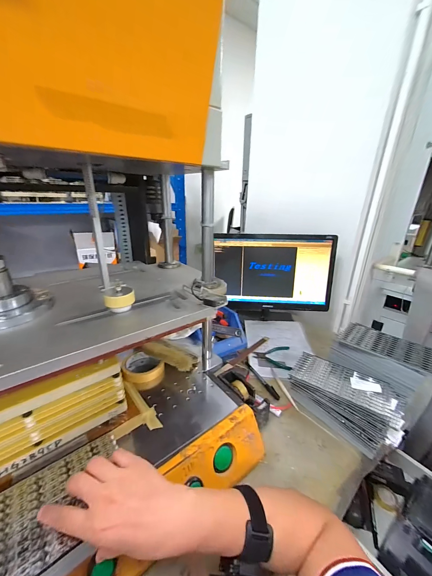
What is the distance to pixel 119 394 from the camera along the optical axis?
388 millimetres

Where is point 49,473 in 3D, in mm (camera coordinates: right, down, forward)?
(-224, 249, 311)

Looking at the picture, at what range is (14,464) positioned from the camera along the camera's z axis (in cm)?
30.9

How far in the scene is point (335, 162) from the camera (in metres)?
0.87

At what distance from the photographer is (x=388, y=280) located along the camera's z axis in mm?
1135

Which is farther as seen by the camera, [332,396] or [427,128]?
[427,128]

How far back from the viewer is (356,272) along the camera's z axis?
2.849ft

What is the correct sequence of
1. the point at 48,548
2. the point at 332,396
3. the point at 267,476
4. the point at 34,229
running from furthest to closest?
the point at 34,229
the point at 332,396
the point at 267,476
the point at 48,548

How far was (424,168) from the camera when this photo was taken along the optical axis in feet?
2.99

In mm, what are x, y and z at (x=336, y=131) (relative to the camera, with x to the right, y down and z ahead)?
(437, -565, 839)

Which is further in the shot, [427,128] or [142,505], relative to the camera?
[427,128]

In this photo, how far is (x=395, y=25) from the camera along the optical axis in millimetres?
625

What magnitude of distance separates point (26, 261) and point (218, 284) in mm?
2053

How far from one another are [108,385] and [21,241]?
204.6 centimetres

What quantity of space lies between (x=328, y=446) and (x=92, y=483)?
0.43 m

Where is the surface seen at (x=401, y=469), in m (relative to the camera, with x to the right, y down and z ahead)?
(0.477, 0.468, 0.597)

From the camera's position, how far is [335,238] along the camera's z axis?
78.0 cm

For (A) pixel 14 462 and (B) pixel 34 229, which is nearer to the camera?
(A) pixel 14 462

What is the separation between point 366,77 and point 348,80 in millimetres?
62

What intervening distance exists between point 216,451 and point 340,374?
0.35m

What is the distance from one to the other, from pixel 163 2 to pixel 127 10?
0.04 m

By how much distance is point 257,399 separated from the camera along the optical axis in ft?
1.82

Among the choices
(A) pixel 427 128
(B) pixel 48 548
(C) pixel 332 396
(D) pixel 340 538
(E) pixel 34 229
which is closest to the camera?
(B) pixel 48 548
